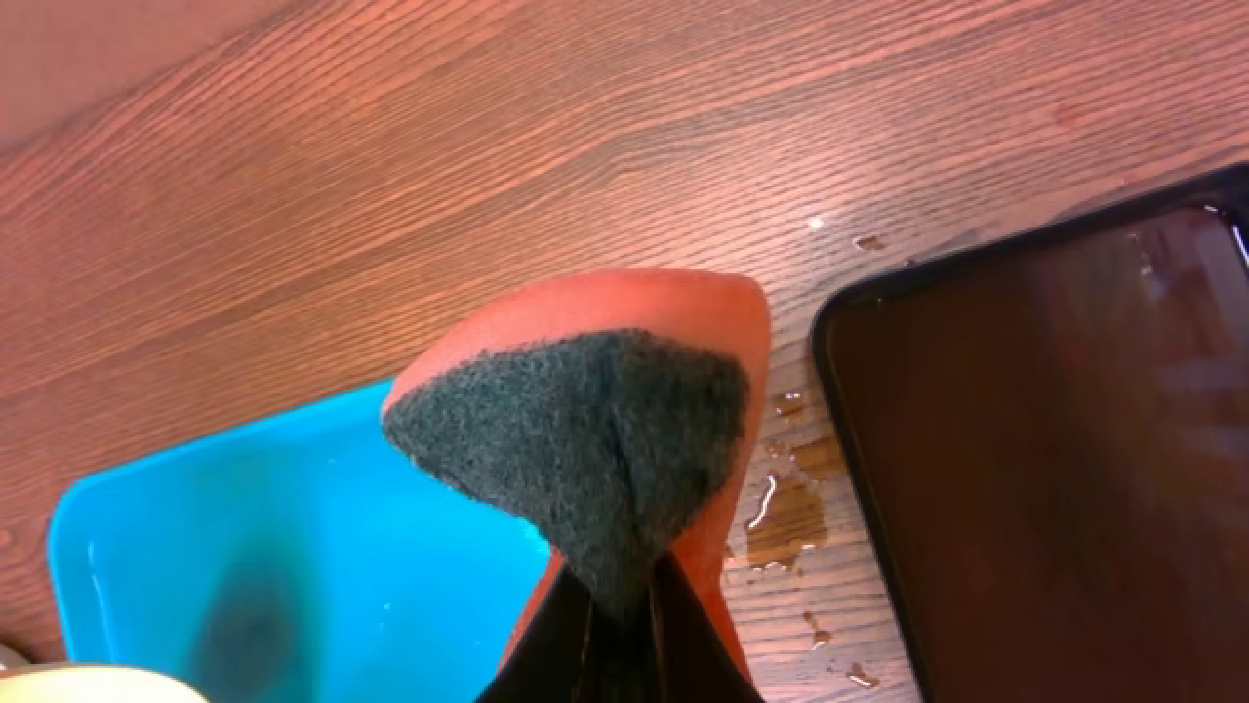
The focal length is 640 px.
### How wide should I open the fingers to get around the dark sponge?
34 mm

